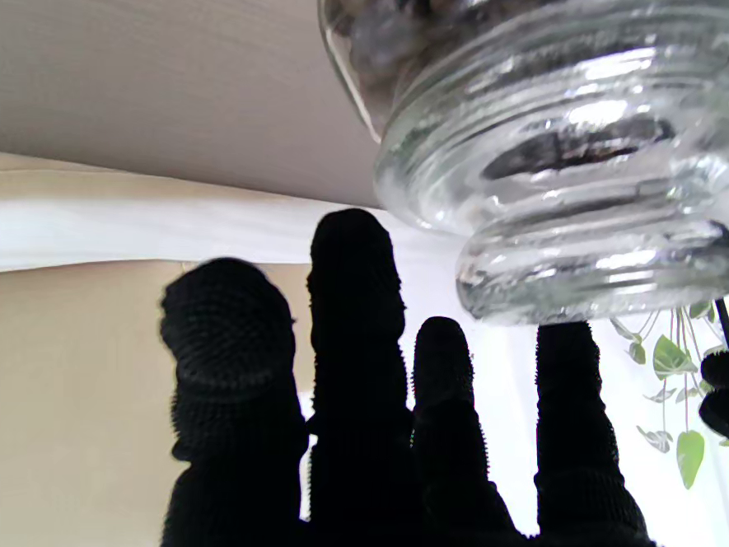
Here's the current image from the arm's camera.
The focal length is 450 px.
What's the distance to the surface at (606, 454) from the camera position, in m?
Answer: 0.119 m
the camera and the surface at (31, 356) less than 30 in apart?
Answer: Yes
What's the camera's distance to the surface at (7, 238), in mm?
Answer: 337 mm
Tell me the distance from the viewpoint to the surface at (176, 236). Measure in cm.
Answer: 37.9 cm
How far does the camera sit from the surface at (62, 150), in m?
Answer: 0.352 m
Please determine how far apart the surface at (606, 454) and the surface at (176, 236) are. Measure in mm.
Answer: 346 mm
